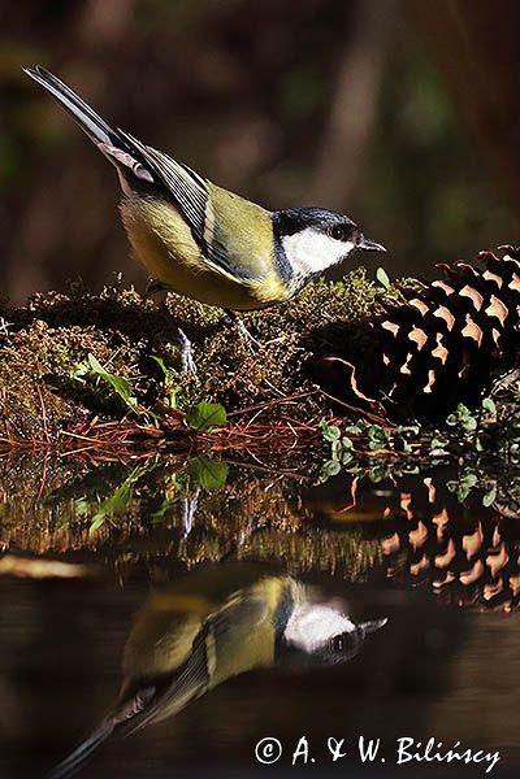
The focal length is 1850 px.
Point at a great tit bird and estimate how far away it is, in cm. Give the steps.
Location: (211, 223)
Edge pixels: (26, 73), (307, 281)
Apparent span = √((307 − 26)² + (281 − 73)²) = 350 px
Physical span ≈ 11.0 cm
Depth = focal length × physical span ÷ apparent span = 1850 × 11.0 ÷ 350 = 58.1 cm
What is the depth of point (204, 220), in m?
0.580
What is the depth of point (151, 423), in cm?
54.8
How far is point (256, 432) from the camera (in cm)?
54.9
